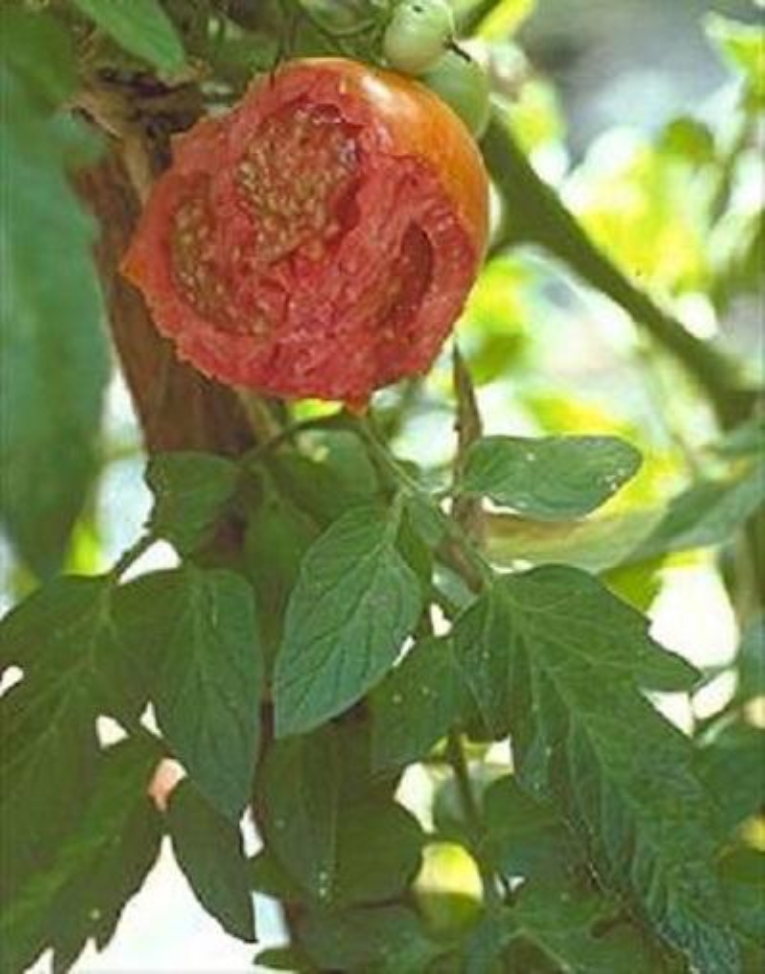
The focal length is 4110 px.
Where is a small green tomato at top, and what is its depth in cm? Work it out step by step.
Pixel: (463, 89)
Edges: (443, 54), (484, 131)
Size in the image = sqrt((484 - 443)^2 + (131 - 54)^2) = 87 px
Actual size ≈ 1.7 cm
Depth = focal length * actual size / size in the image = 4110 * 1.7 / 87 = 80.3 cm
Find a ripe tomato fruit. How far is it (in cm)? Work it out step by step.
Pixel: (315, 234)
Edges: (165, 334), (464, 131)
Size in the image = sqrt((464 - 165)^2 + (334 - 131)^2) = 361 px
Actual size ≈ 6.7 cm
Depth = focal length * actual size / size in the image = 4110 * 6.7 / 361 = 76.3 cm
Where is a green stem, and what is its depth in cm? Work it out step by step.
Pixel: (601, 273)
Edges: (482, 146), (746, 415)
Size in the image = sqrt((746 - 482)^2 + (415 - 146)^2) = 377 px
Actual size ≈ 10.0 cm
Depth = focal length * actual size / size in the image = 4110 * 10.0 / 377 = 109.0 cm
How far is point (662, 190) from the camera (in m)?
1.233
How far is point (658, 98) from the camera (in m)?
1.301
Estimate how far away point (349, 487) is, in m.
0.863
